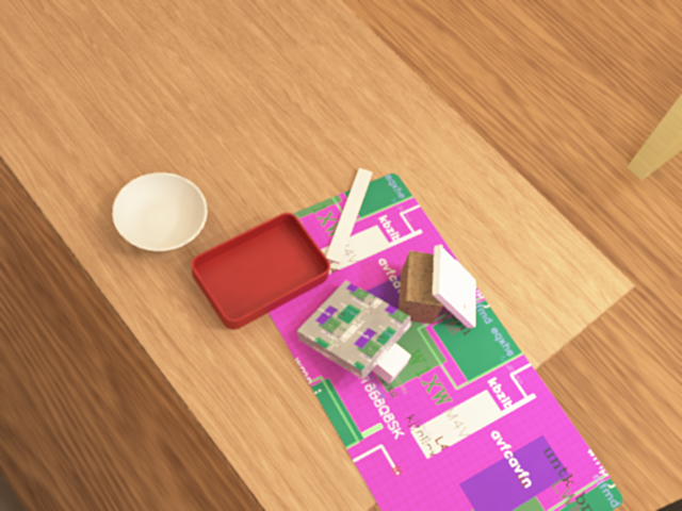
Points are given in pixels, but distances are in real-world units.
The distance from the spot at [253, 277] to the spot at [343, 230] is 16.2 cm.
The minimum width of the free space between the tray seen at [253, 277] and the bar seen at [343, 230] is 0.8 cm.
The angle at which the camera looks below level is 59 deg.
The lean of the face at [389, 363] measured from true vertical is 89 deg.
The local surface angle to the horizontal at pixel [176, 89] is 0 deg.
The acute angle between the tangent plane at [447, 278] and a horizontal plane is 49 deg.
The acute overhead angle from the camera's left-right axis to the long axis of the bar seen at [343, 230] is 73 deg.
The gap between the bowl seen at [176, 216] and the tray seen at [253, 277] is 2.4 cm.
